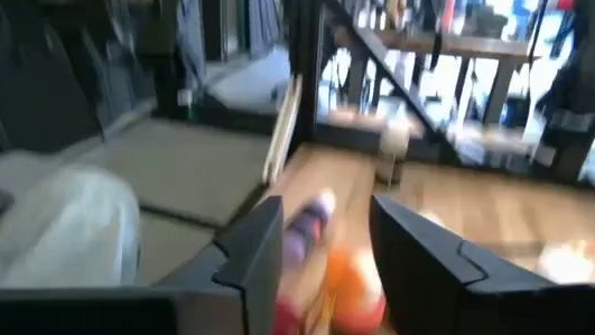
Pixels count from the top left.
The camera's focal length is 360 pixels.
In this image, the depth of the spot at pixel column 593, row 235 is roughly 40 centimetres.
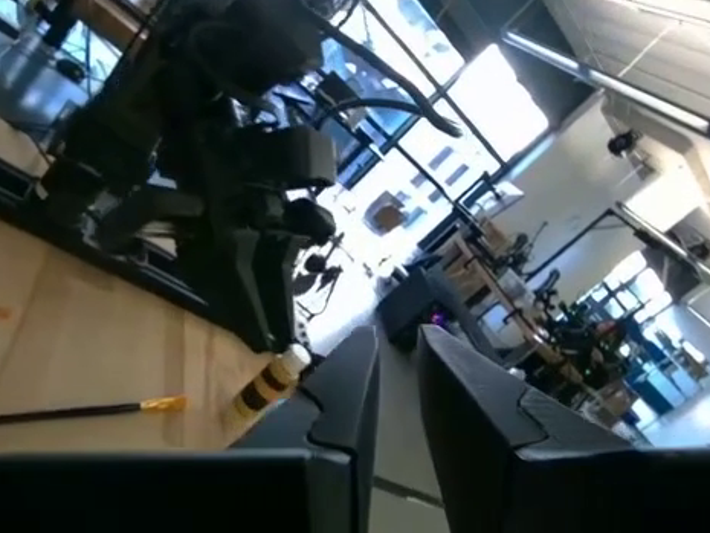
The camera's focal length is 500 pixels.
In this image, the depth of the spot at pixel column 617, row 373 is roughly 350 centimetres.
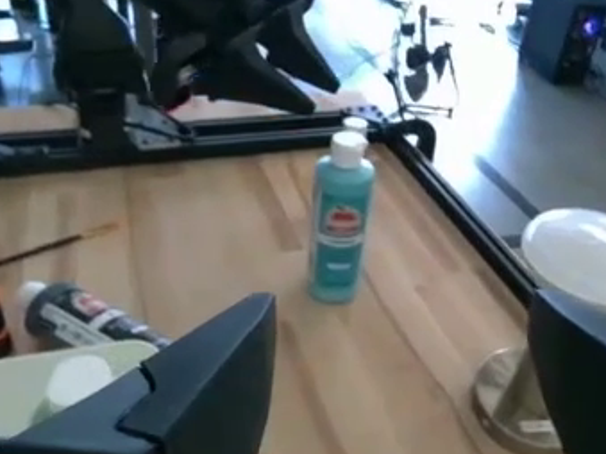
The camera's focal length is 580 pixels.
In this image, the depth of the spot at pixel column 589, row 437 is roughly 8 centimetres.
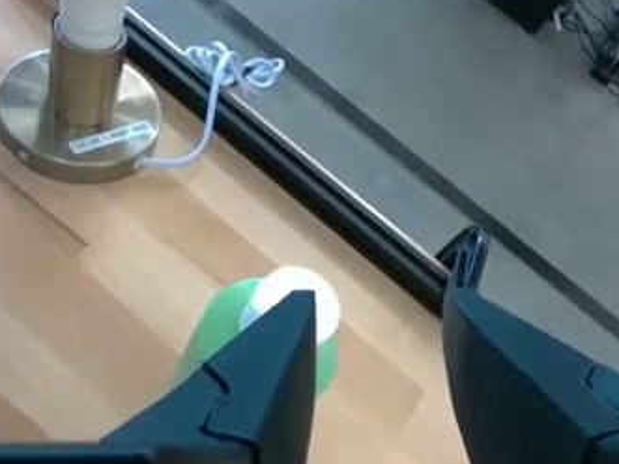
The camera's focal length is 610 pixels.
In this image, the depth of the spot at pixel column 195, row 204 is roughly 39 centimetres.
